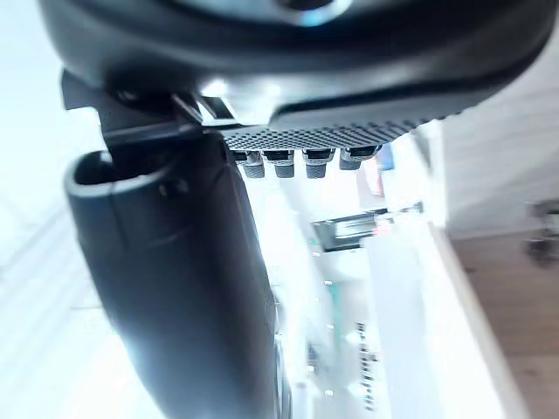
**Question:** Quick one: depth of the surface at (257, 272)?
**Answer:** 0.063 m

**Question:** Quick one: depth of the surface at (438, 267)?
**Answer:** 0.297 m

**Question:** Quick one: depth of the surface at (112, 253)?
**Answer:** 0.042 m

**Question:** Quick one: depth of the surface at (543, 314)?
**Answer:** 0.216 m

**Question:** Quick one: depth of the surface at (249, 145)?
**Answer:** 0.086 m

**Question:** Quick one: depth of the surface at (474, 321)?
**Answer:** 0.221 m

